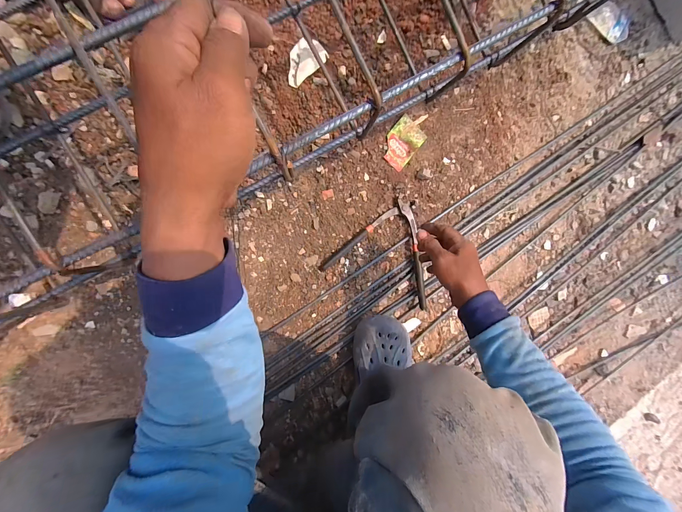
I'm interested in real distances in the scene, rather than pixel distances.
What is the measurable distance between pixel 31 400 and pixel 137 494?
1.648ft

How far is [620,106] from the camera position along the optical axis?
67.1cm

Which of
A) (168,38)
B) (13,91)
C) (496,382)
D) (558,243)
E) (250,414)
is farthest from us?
(558,243)

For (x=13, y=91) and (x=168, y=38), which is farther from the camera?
(x=13, y=91)

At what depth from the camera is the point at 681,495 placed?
0.710m

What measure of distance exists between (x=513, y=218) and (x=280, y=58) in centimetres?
55.5

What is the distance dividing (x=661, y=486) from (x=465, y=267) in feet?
2.751

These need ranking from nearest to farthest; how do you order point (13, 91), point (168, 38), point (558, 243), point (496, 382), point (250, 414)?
point (168, 38) < point (250, 414) < point (496, 382) < point (13, 91) < point (558, 243)

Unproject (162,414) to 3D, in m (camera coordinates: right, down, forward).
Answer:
(-0.131, 0.116, 0.218)

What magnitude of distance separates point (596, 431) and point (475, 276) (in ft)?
0.634

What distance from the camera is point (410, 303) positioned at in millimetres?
601

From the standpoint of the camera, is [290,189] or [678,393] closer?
[290,189]

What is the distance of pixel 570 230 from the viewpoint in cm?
65.2

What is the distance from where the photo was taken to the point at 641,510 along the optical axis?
23.7 centimetres

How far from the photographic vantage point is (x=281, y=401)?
1.840ft

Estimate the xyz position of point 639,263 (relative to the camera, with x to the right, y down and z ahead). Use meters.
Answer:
(0.682, 0.018, 0.684)

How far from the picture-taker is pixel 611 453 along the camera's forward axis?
28.7 cm

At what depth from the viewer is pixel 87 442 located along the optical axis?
219mm

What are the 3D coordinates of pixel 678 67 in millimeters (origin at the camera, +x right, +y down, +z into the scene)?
(788, -440, 698)

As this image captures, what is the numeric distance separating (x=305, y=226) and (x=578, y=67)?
2.272 ft

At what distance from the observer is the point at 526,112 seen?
634mm

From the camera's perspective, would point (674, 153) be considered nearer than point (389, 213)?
No

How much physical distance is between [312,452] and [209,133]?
60.9 cm
